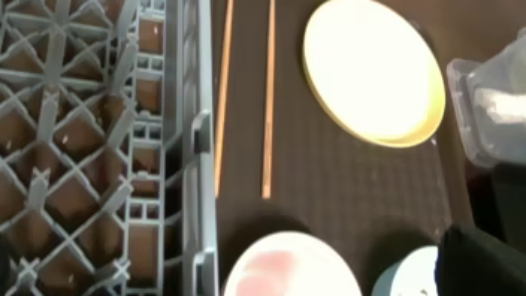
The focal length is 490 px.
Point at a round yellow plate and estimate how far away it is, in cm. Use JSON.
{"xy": [372, 75], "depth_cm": 55.4}
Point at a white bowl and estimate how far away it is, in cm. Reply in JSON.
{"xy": [290, 263], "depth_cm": 40.0}
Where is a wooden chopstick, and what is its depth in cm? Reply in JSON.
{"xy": [227, 33], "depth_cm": 50.6}
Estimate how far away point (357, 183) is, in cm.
48.7
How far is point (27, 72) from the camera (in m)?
0.405
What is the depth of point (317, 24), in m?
0.543
